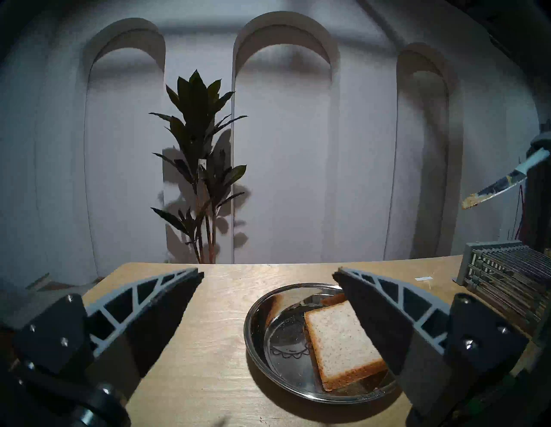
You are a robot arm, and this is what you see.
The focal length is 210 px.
the plate at x=253, y=328 depth value ... 0.235 meters
further back: pixel x=355, y=248 or pixel x=274, y=406 ... pixel x=355, y=248
pixel x=283, y=73 observed depth ... 1.599 meters
depth to pixel x=303, y=306 ... 0.295 meters
farther object (pixel x=229, y=217 | pixel x=425, y=279) ... pixel x=229, y=217
viewer distance to pixel x=129, y=78 ... 1.468 meters
